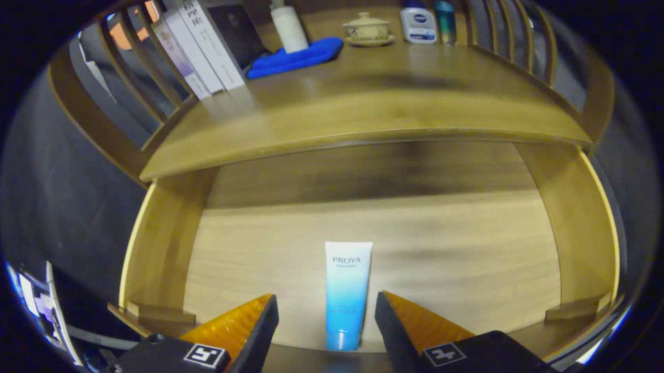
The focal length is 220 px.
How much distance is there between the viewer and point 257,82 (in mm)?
275

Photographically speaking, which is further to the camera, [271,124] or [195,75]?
[195,75]

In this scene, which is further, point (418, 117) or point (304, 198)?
point (304, 198)

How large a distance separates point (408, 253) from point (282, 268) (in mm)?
136

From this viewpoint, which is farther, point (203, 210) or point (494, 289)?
point (203, 210)

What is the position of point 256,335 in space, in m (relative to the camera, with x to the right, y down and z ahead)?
(-0.036, 0.080, 0.077)

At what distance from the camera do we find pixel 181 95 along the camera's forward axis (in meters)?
0.282

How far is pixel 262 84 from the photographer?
26.0cm

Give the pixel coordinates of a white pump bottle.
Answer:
(287,22)

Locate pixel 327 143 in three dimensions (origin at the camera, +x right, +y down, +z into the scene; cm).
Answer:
(-0.3, -3.5, 15.6)

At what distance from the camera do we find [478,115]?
0.140 m

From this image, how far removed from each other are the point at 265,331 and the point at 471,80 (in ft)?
1.004

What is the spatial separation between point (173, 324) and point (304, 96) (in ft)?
1.075

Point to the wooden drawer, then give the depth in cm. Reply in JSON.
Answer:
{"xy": [504, 232], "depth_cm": 19.2}

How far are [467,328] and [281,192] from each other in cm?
29.0

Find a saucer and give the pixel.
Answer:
(370,42)

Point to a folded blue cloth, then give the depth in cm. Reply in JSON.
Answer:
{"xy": [297, 56], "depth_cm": 27.5}

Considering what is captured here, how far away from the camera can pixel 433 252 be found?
0.203 metres

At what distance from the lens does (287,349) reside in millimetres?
160

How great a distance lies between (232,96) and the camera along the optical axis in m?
0.261

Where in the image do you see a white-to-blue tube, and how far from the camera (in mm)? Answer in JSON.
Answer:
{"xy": [346, 295], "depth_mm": 192}

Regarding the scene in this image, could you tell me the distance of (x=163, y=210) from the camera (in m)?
0.224
